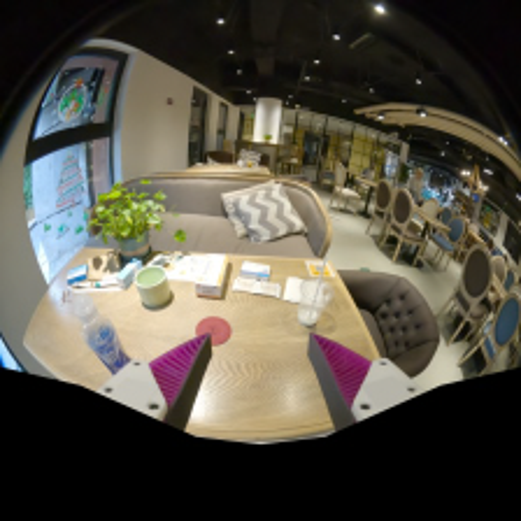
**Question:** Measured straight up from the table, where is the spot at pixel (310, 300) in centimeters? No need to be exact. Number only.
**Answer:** 9

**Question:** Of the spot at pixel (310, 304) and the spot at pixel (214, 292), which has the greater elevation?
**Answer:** spot at pixel (310, 304)

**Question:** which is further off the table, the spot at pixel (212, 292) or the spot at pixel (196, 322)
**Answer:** spot at pixel (212, 292)

